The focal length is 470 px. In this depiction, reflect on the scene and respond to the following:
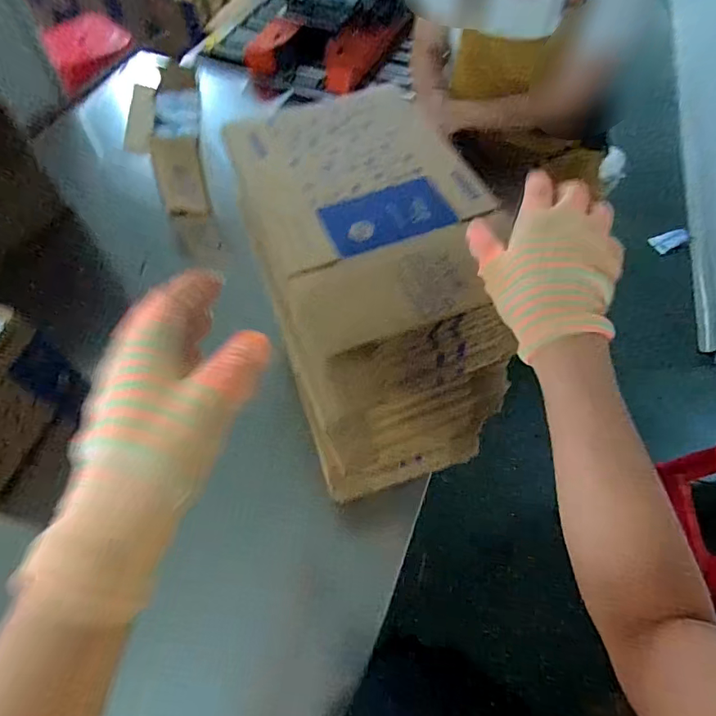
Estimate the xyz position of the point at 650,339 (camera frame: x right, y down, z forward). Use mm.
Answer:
(1223, -79, 1966)

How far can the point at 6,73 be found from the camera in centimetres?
104.0

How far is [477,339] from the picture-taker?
425 mm

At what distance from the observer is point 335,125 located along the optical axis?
0.508m

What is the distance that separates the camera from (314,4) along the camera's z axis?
42.94 inches

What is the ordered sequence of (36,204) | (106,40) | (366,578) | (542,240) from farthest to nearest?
1. (106,40)
2. (36,204)
3. (366,578)
4. (542,240)

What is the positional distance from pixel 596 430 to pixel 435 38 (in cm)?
97.0

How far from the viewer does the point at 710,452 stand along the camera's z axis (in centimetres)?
117.9

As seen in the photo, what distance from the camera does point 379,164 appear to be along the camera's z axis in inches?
18.79

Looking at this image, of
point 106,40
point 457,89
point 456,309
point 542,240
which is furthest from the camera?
point 106,40

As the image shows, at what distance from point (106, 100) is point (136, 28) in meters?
1.367

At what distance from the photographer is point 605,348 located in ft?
1.023

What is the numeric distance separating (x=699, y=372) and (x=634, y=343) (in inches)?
14.70

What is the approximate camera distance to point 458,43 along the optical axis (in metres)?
0.942

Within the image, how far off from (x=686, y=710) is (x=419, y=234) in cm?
36.1

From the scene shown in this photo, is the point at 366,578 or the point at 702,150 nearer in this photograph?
the point at 366,578

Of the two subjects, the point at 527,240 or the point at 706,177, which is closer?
the point at 527,240

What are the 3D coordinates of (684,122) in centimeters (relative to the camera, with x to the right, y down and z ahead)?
(131.7, -95.1, 189.9)

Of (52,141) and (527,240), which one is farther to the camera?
(52,141)

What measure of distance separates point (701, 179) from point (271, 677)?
2.165 m

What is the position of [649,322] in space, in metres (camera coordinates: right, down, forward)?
(1.225, -0.148, 1.975)

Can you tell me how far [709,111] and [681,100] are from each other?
17.5cm

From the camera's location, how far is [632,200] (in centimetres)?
214.4
